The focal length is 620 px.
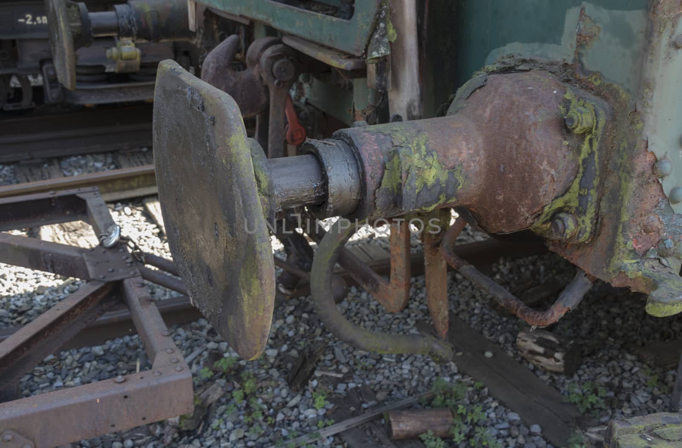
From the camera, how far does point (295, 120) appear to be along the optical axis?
120 inches

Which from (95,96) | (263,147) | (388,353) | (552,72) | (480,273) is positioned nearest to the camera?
(552,72)

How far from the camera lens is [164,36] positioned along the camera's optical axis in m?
3.98

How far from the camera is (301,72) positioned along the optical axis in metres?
2.83

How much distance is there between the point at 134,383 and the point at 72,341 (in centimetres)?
125

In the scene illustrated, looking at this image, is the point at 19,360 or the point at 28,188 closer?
the point at 19,360

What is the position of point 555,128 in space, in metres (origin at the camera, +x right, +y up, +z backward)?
(0.58, 0.26, -1.68)

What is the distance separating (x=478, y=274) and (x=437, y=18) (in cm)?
95

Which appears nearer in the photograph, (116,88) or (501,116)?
(501,116)

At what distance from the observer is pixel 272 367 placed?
301 cm

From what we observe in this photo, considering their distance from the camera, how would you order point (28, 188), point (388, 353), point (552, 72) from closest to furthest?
point (552, 72) < point (388, 353) < point (28, 188)

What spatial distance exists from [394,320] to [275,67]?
150 cm

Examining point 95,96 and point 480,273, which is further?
point 95,96

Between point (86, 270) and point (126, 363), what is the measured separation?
1.69 feet

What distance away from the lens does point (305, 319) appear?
338 cm

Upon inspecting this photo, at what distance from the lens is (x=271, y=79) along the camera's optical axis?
275cm

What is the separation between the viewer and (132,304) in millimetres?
2576

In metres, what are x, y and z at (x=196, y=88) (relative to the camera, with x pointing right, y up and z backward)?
(-0.36, 0.33, -1.53)

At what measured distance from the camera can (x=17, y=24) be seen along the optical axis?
586 centimetres

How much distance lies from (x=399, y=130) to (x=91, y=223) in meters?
2.14

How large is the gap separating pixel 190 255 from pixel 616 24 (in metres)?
1.37

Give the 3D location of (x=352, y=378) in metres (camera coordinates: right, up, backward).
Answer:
(0.06, -0.73, -2.94)

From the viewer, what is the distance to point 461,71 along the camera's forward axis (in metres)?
2.24
